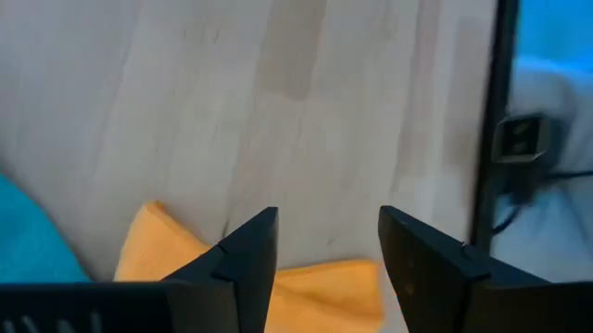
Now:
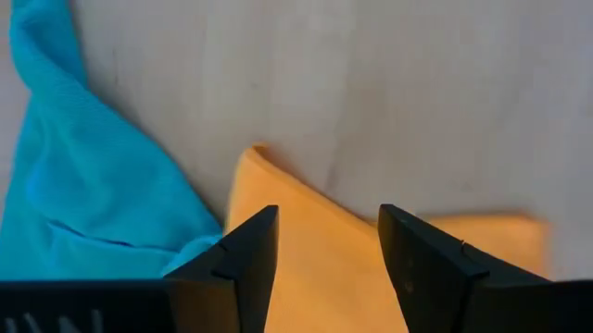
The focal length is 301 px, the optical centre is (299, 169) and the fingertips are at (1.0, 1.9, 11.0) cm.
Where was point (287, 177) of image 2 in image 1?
[184, 230]
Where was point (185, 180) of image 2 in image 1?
[62, 239]
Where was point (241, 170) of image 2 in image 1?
[137, 222]
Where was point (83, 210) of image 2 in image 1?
out of view
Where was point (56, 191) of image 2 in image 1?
out of view
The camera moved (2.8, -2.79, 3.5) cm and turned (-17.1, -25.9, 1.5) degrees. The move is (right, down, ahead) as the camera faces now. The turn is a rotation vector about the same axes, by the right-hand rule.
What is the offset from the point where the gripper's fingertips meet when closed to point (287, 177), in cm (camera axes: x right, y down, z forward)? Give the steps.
Same point in image 1: (184, 230)
Lens distortion: small
Corrected for the turn = (184, 230) rotated by (17.1, 25.9, -1.5) degrees = (327, 138)
Shift in x = 327 - 287 = 40 px
Pixels from centre = 327 - 299 = 28 px
Depth = (focal length × move right - pixels from centre × move ahead) / shift = (301 × 2.8 - 28 × 3.5) / 40 = (842.8 - 98) / 40 = 744.8 / 40 = 18.6 cm
Right of the camera = (x - centre x) × depth / focal length = (287 - 299) × 18.6 / 301 = -0.7 cm
Down from the camera = (y - centre y) × depth / focal length = (177 - 169) × 18.6 / 301 = 0.5 cm
Offset = (right, down, depth) - fingertips = (-0.7, 0.5, 18.6) - (1.0, 1.9, 11.0) = (-1.7, -1.4, 7.6) cm
Between the fingers? no
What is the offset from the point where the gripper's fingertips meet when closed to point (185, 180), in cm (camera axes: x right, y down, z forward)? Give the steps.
Same point in image 1: (62, 239)
Lens distortion: small
Corrected for the turn = (62, 239) rotated by (17.1, 25.9, -1.5) degrees = (237, 145)
Shift in x = 237 - 185 = 52 px
Pixels from centre = 237 - 299 = -62 px
Depth = (focal length × move right - pixels from centre × move ahead) / shift = (301 × 2.8 - (-62) × 3.5) / 52 = (842.8 - (-217)) / 52 = 1059.8 / 52 = 20.4 cm
Right of the camera = (x - centre x) × depth / focal length = (185 - 299) × 20.4 / 301 = -7.7 cm
Down from the camera = (y - centre y) × depth / focal length = (180 - 169) × 20.4 / 301 = 0.7 cm
Offset = (right, down, depth) - fingertips = (-7.7, 0.7, 20.4) - (1.0, 1.9, 11.0) = (-8.7, -1.2, 9.4) cm
Between the fingers? no
